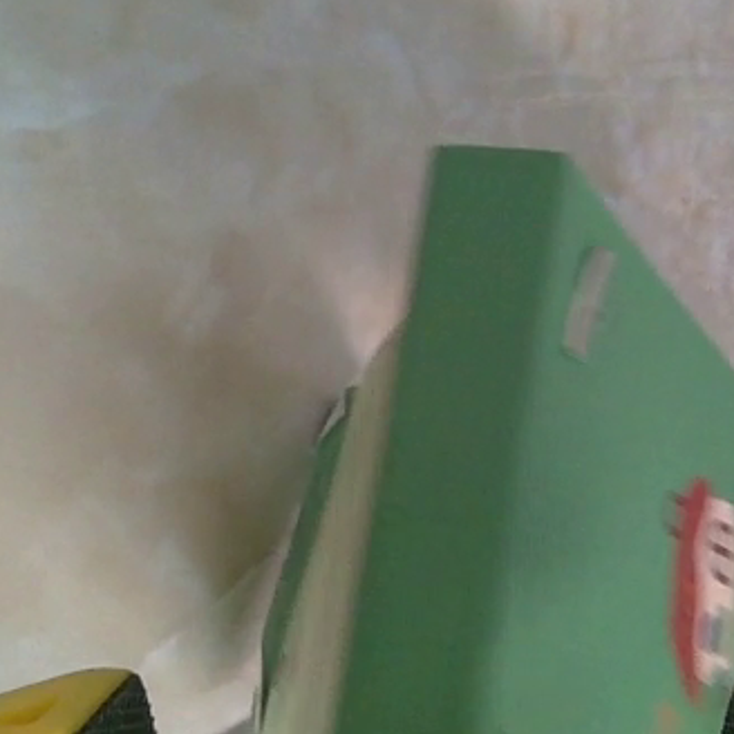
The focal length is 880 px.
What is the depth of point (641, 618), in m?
0.120
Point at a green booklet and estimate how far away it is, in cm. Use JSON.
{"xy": [556, 591], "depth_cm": 10.1}
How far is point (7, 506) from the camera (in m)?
0.162
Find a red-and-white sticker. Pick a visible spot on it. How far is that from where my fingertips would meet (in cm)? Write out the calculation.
Where the fingertips would meet: at (435, 718), depth ~ 9.4 cm
Red-and-white sticker: at (723, 580), depth ~ 14.8 cm
Forward = object depth - fingertip depth = 14.8 - 9.4 = 5.4 cm
Right of the fingertips ~ 4.9 cm
Down from the fingertips ~ -0.3 cm
Straight-line distance = sqrt(forward**2 + right**2 + down**2) = sqrt(5.4**2 + 4.9**2 + (-0.3)**2) = 7.3 cm
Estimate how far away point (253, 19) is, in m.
0.189
